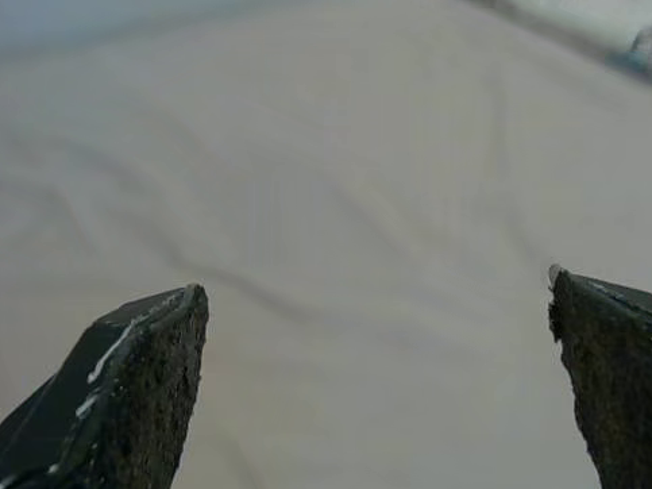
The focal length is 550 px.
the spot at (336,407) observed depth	40.1 centimeters
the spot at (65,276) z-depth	47.6 centimeters
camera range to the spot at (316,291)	47.0 centimeters
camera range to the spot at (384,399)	40.7 centimeters
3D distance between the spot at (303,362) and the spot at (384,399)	6.8 centimeters
